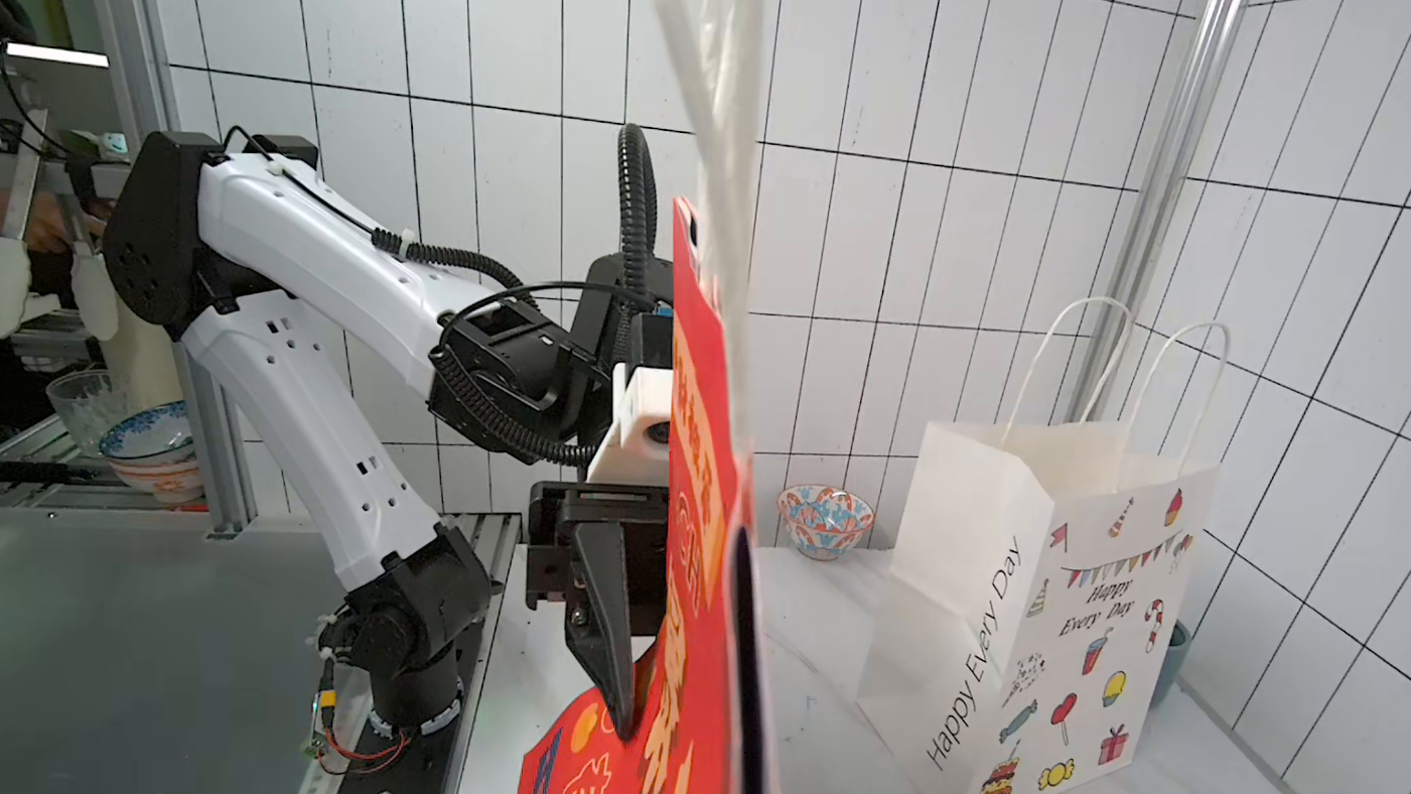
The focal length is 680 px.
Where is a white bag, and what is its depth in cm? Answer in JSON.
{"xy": [1028, 609], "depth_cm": 44.4}
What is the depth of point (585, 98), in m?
0.64
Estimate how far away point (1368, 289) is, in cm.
57.3
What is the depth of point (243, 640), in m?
0.59
